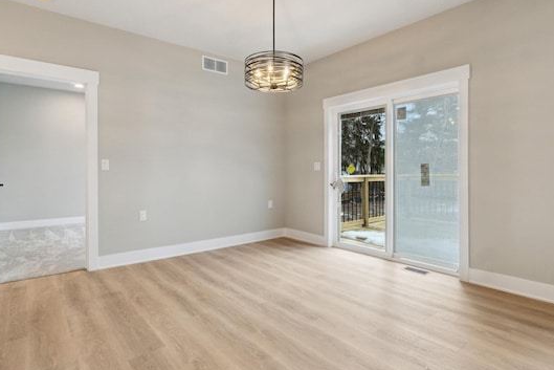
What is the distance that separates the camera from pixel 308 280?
133 inches

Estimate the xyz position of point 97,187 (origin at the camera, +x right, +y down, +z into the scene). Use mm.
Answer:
(-2170, 16, 3898)

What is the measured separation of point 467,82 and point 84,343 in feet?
13.4

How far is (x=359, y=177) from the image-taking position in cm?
458

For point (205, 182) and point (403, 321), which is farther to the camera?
point (205, 182)

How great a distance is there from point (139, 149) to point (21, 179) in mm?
4286

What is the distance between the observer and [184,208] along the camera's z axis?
4.57 metres

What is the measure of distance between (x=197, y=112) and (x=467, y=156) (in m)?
3.60

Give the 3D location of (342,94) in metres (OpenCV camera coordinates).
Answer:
(0.99, -1.35, 4.51)

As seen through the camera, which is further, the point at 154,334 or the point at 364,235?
the point at 364,235

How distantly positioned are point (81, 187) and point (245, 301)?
6.18 metres

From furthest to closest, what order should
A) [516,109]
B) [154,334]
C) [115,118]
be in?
1. [115,118]
2. [516,109]
3. [154,334]

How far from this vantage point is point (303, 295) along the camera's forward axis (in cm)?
299

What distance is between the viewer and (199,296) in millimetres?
3039

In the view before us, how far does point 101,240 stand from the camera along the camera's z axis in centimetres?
394

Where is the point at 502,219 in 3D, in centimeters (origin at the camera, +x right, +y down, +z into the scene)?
(224, 34, 297)

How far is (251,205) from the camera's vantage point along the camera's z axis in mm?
5243

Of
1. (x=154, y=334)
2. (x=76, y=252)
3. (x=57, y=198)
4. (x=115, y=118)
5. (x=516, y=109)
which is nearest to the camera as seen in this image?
(x=154, y=334)

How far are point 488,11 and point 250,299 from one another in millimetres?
3693

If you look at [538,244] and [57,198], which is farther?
[57,198]

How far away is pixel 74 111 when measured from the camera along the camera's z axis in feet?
23.2

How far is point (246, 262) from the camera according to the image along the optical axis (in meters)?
4.08

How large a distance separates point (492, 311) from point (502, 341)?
50 cm
